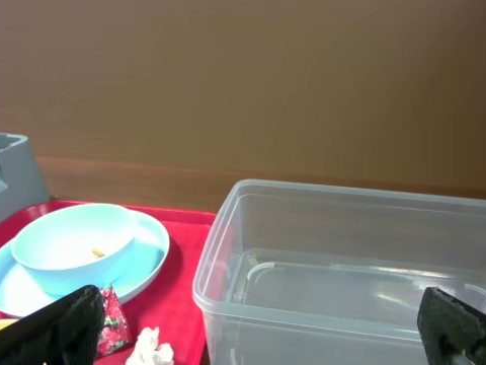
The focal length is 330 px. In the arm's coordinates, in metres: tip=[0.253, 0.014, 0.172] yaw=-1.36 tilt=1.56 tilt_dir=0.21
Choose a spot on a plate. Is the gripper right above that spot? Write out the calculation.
Plate: pixel (11, 290)
Where the gripper would land: below the image
Error right in the image ≈ -0.245 m
Error up in the image ≈ 0.178 m
Image right, in the arm's axes = (cos(yaw), sin(yaw)) = (cos(-1.36), sin(-1.36)) = (0.209, -0.978)
Image up, in the arm's axes = (-sin(yaw), cos(yaw)) = (0.978, 0.209)
Move = error right * image right + error up * image up = -0.245 * (0.209, -0.978) + 0.178 * (0.978, 0.209) = (0.123, 0.277) m
New position = tip + move = (0.253, 0.014) + (0.123, 0.277) = (0.376, 0.291) m
Length of the move = sqrt(0.123^2 + 0.277^2) = 0.303 m
Lined up (within 0.02 m)? 0.303 >= 0.02, so no
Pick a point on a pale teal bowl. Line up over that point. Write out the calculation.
Pale teal bowl: pixel (56, 242)
Where the gripper would land: below the image
Error right in the image ≈ -0.237 m
Error up in the image ≈ 0.247 m
Image right, in the arm's axes = (cos(yaw), sin(yaw)) = (cos(-1.36), sin(-1.36)) = (0.209, -0.978)
Image up, in the arm's axes = (-sin(yaw), cos(yaw)) = (0.978, 0.209)
Move = error right * image right + error up * image up = -0.237 * (0.209, -0.978) + 0.247 * (0.978, 0.209) = (0.192, 0.283) m
New position = tip + move = (0.253, 0.014) + (0.192, 0.283) = (0.445, 0.297) m
Length of the move = sqrt(0.192^2 + 0.283^2) = 0.342 m
Lined up to begin with (within 0.02 m)? 0.342 >= 0.02, so no
